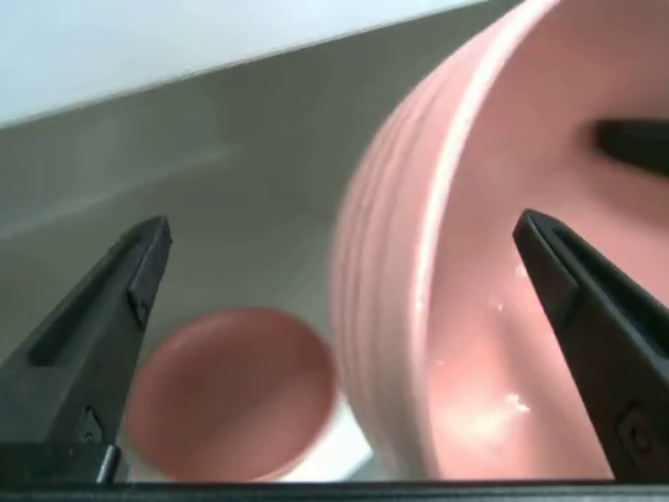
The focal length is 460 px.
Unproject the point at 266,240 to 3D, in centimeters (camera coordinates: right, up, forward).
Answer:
(-8.1, 1.1, 55.2)

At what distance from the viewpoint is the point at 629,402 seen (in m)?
0.09

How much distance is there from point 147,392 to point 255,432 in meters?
0.09

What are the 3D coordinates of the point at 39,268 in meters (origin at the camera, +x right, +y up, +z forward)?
(-0.320, -0.019, 0.486)

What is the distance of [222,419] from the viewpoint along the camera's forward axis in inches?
13.33

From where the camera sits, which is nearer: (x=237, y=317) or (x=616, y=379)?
(x=616, y=379)

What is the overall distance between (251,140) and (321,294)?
0.22 meters

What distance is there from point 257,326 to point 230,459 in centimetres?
11.1

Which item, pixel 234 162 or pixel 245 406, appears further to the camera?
pixel 234 162

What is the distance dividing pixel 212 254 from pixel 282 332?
177 mm

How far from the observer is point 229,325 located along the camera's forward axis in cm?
38.6

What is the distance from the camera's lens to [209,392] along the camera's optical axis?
1.166 feet

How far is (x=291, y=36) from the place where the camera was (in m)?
0.23

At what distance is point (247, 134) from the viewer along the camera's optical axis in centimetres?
55.5

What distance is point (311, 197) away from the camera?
53.7 centimetres

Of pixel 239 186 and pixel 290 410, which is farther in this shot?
pixel 239 186

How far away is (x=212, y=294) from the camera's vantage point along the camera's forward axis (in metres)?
0.47

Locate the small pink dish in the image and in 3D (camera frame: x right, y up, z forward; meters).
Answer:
(234, 393), at (-0.078, -0.113, 0.356)
